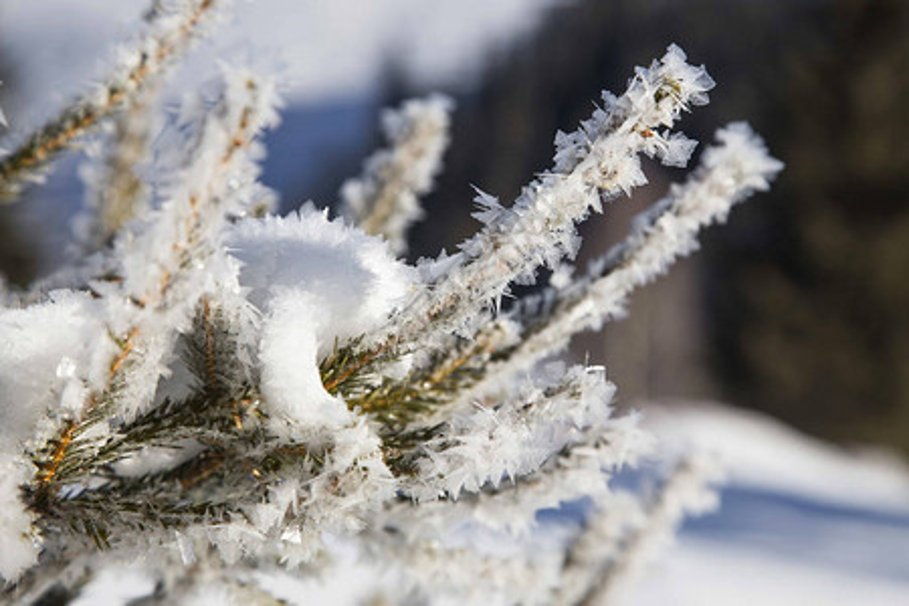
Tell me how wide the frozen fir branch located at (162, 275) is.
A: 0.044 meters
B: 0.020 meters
B: 0.020 meters
